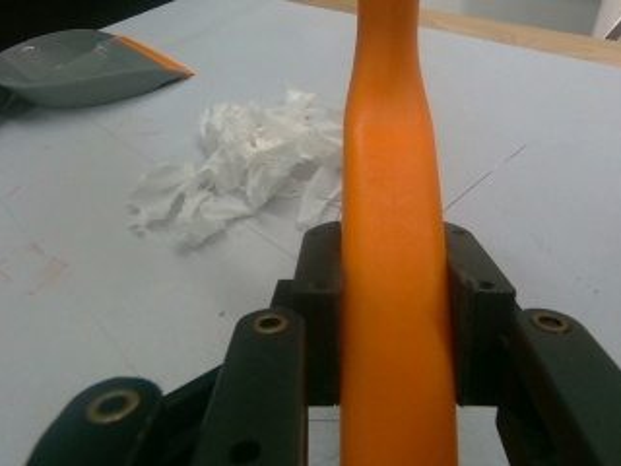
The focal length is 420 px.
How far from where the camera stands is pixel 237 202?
10.76 inches

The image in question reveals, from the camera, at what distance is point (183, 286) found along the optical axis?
0.758 ft

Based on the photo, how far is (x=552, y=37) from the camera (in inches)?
15.99

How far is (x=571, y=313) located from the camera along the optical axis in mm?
180

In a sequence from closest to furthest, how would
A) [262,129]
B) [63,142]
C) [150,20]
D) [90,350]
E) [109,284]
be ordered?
[90,350] → [109,284] → [262,129] → [63,142] → [150,20]

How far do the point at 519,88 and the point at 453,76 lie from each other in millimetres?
54

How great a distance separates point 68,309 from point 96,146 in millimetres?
166

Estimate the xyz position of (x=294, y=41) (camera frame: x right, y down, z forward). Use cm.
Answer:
(-1.6, -20.0, 44.3)

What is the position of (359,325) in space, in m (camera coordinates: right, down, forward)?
(0.010, 0.018, 0.081)

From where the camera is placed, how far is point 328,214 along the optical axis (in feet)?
0.829

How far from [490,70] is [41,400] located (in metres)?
0.372

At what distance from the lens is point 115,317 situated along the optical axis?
22.4 centimetres

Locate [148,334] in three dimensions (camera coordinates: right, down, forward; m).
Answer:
(-0.078, 0.050, 0.213)

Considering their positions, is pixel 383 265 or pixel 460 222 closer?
pixel 383 265

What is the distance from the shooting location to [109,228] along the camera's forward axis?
0.902ft

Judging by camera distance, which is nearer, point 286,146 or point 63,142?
point 286,146

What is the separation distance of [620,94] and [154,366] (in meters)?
0.354

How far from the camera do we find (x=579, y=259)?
0.654ft

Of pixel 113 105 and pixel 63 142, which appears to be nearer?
pixel 63 142

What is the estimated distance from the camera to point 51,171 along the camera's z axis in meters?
0.333

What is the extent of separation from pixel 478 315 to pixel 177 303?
181 millimetres

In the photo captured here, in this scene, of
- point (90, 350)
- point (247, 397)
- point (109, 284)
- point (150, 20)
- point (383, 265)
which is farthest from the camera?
point (150, 20)
